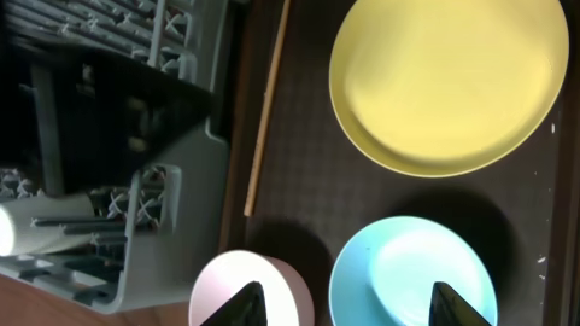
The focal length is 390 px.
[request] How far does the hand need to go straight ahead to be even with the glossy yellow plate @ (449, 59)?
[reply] About 256 millimetres, forward only.
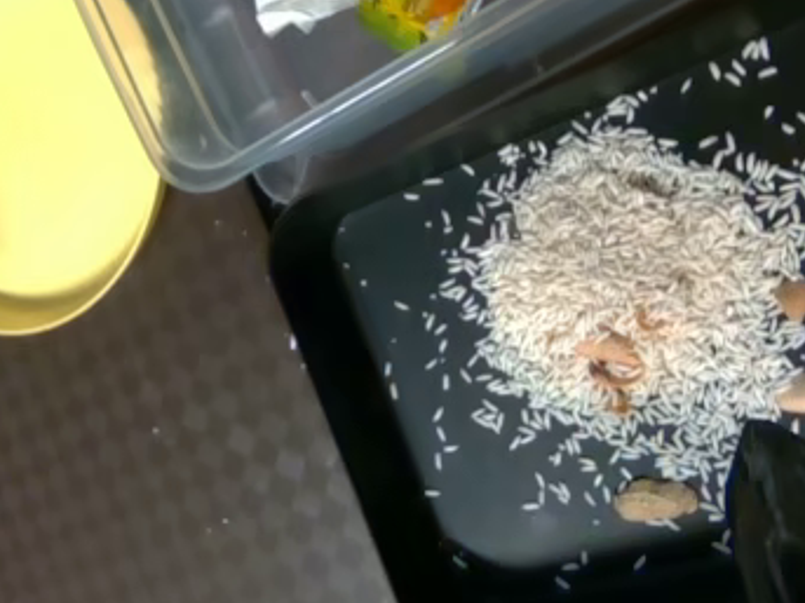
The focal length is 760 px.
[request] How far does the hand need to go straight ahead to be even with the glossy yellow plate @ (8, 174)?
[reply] About 272 millimetres, forward only.
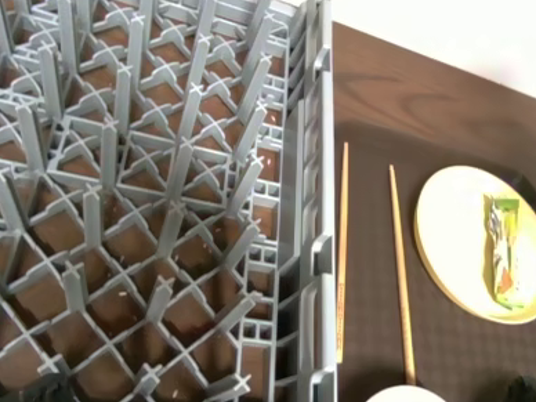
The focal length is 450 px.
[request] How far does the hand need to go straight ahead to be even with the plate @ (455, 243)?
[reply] About 368 millimetres, forward only.
